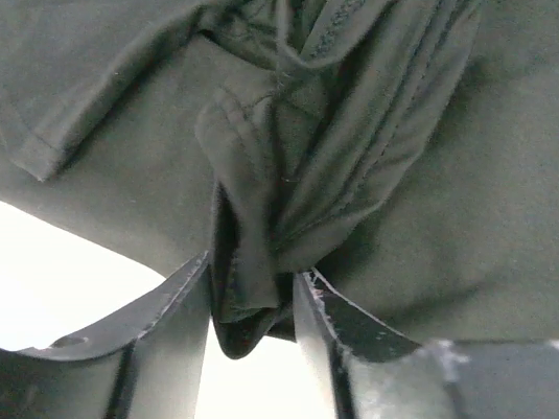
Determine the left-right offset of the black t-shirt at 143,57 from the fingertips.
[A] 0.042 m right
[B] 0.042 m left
B
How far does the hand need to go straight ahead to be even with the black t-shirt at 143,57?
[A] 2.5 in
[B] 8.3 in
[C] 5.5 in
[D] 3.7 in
A
